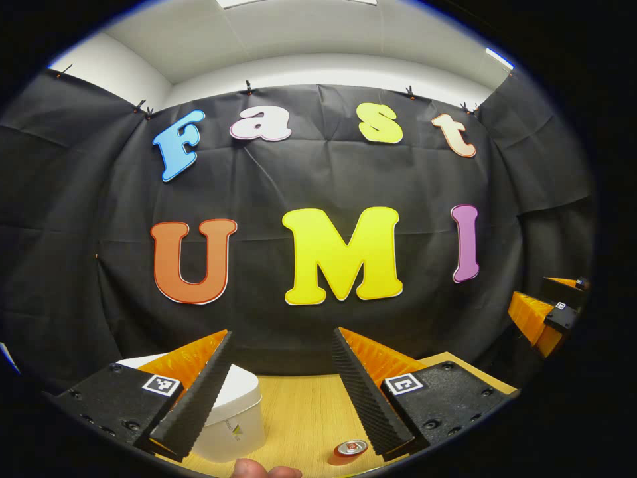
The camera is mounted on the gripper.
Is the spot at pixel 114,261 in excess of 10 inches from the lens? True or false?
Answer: true
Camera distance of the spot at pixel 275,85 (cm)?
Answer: 74.3 centimetres
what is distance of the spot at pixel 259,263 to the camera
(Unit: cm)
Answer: 57.1 centimetres
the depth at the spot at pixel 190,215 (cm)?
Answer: 58.3 centimetres
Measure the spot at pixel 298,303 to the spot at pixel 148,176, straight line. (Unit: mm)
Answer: 766 millimetres
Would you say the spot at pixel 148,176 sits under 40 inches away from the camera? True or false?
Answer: true
